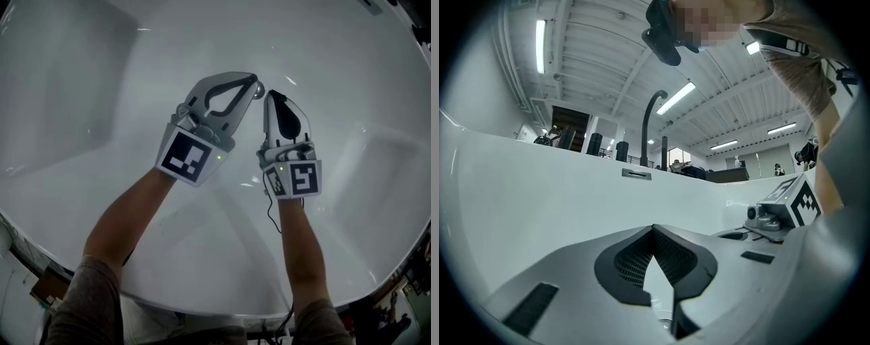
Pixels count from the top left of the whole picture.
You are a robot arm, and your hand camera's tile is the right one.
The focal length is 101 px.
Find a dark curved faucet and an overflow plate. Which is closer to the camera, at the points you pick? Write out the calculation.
Dark curved faucet: at (645, 130), depth ≈ 44.1 cm
Overflow plate: at (636, 175), depth ≈ 35.2 cm
Comparison: 35.2 < 44.1
Answer: overflow plate
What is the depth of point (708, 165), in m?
5.90
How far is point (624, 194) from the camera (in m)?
0.32
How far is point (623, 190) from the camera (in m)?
0.32
